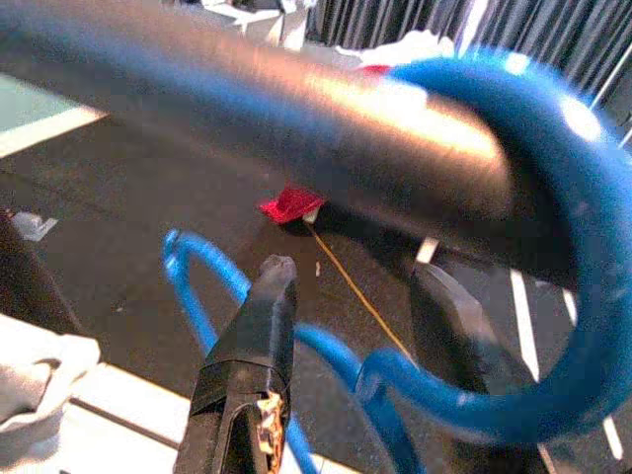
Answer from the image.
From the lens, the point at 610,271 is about 0.06 meters away.
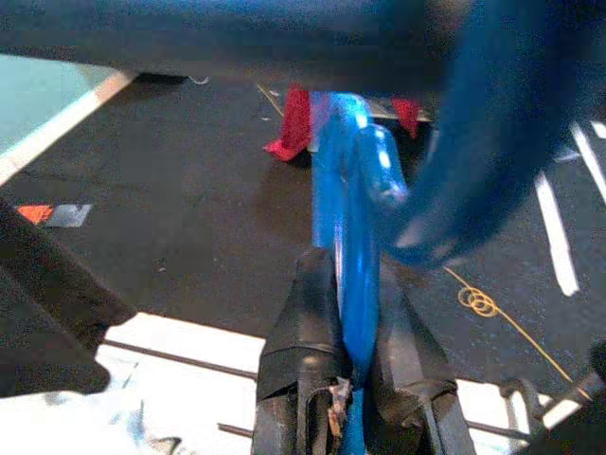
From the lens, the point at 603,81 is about 0.06 meters away.
